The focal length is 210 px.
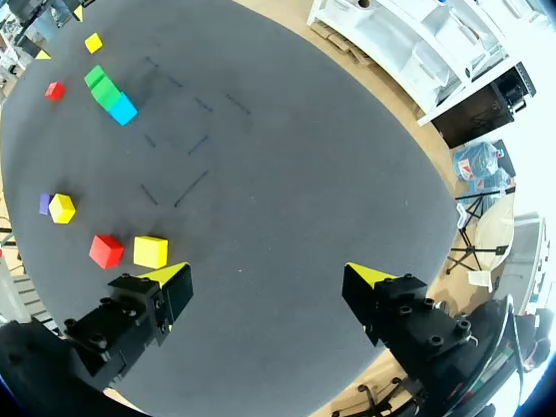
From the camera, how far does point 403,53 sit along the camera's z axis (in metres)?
0.978

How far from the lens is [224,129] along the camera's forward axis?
9.48 inches

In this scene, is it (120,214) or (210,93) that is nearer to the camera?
(120,214)

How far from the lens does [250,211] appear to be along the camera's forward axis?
23.8 centimetres

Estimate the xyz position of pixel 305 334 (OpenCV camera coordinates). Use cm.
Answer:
(3.6, 16.5, 23.7)

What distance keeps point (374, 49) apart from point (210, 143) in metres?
1.371

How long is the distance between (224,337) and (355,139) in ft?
1.026

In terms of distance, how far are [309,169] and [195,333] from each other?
0.830 feet

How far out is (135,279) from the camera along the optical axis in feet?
0.239

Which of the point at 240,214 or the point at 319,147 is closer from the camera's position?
the point at 240,214

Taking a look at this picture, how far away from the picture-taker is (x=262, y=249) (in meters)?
0.237

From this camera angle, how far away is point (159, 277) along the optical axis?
8.5cm

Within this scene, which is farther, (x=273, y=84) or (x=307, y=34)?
(x=307, y=34)

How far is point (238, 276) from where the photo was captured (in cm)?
23.1

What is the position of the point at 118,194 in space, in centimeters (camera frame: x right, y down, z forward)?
(-20.4, -1.4, 21.4)

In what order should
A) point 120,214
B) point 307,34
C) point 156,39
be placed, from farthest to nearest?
point 307,34, point 156,39, point 120,214

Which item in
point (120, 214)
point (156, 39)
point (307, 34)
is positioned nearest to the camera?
point (120, 214)

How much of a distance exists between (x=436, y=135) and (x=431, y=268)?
1437mm

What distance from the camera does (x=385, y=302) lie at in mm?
68

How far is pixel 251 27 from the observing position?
0.850 ft

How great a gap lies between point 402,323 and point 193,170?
0.794ft

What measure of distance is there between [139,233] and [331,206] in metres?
0.239

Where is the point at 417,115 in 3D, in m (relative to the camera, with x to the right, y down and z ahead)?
(1.004, -0.645, 1.155)
